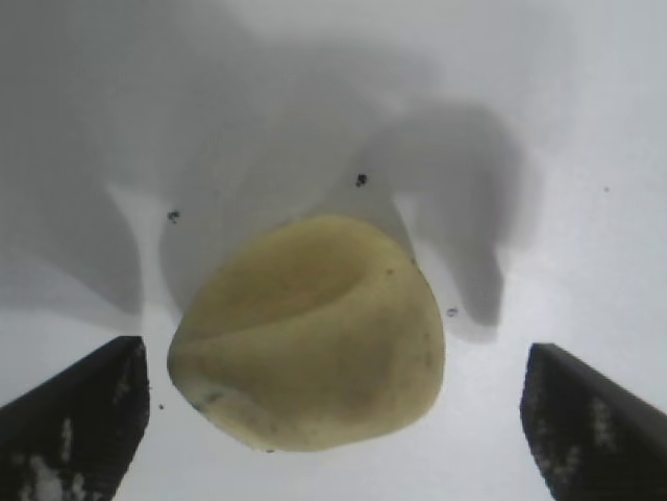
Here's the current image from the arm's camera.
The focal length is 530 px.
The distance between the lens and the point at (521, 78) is 4.8 in.
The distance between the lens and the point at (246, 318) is 4.3 in.
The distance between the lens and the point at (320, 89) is 4.8 in.
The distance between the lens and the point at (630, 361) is 5.8 in.
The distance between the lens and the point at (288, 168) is 5.1 in.
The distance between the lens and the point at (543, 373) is 4.4 in.
